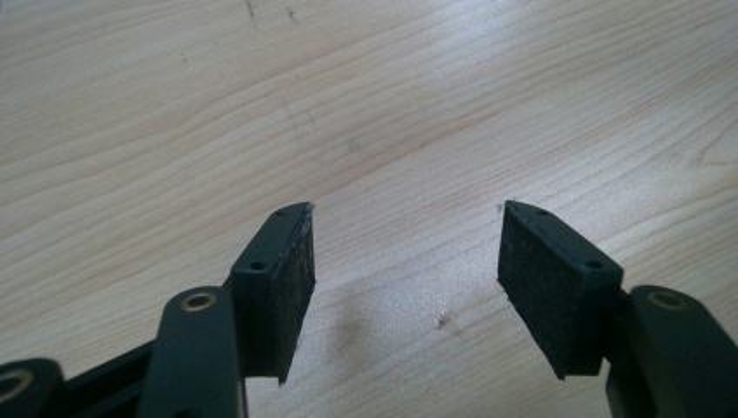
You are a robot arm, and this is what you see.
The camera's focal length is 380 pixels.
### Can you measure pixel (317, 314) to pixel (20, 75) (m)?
0.229 m

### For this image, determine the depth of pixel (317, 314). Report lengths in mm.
135 mm

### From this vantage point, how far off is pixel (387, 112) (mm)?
172 mm

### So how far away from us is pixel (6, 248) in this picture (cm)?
16.3 cm

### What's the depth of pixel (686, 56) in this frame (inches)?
6.6 in

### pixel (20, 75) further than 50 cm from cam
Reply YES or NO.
NO

